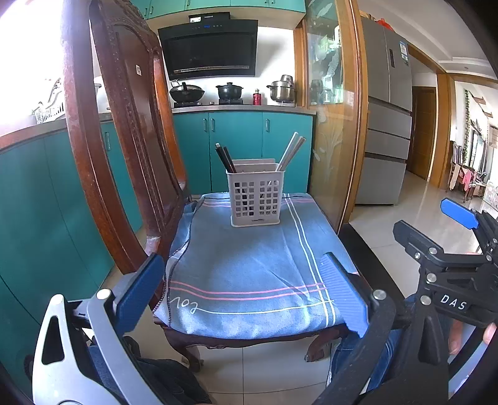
How broad is the white slotted basket located at (255, 189)?
It's about 13.1 cm across.
What distance separates the cloth located at (251, 282) from the camera?
Estimated at 33.3 cm.
